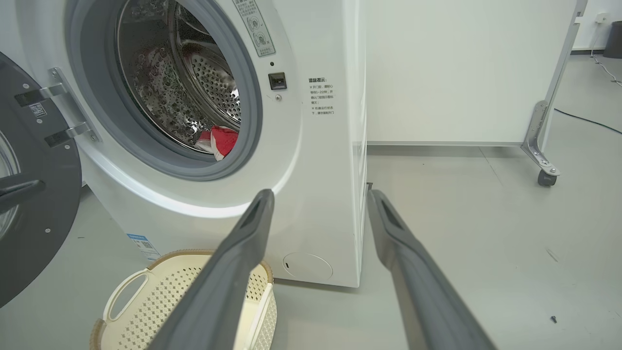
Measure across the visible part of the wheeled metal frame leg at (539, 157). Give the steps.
True span ≈ 22.7 cm
Endpoints: (532, 113), (544, 185)
Apparent span = √((544 − 532)² + (185 − 113)²) = 73 px
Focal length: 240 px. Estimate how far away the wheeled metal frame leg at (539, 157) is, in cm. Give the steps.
Distance = focal length × true span / apparent span = 240 × 22.7 / 73 = 74.6 cm
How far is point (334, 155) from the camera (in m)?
0.321
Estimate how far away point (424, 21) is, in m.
0.654
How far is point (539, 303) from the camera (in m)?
0.452
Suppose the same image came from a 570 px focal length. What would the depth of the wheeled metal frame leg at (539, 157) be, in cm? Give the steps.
Distance = focal length × true span / apparent span = 570 × 22.7 / 73 = 177.2 cm
